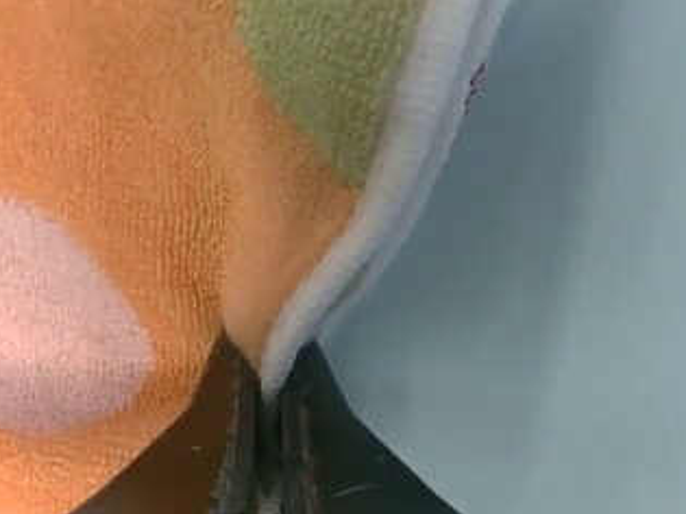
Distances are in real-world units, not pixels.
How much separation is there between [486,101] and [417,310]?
1.35 inches

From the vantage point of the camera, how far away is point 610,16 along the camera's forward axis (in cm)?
12.8

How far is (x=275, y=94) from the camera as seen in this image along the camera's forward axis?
0.441ft

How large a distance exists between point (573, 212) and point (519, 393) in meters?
0.03

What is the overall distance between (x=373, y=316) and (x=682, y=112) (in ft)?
0.18

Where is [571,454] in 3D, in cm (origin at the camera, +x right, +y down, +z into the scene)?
(3.7, 3.2, 13.8)

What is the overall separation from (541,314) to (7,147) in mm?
97

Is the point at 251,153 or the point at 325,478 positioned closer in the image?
the point at 325,478

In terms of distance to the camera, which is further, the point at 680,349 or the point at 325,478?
the point at 680,349

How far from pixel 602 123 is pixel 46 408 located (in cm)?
11.2

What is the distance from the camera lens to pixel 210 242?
0.14 metres

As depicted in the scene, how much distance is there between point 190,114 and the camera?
0.14m

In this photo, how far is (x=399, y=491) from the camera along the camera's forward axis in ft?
0.28

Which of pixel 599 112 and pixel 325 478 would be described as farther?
pixel 599 112

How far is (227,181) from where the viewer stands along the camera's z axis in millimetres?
141

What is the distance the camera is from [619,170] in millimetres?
131

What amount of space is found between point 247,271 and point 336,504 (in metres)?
0.06

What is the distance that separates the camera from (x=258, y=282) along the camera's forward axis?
134mm

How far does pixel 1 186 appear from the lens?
0.15m

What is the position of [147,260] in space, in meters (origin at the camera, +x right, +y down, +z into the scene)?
(-0.034, 0.001, 0.149)

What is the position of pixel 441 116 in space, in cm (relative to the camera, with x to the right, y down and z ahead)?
(1.4, -1.9, 12.5)
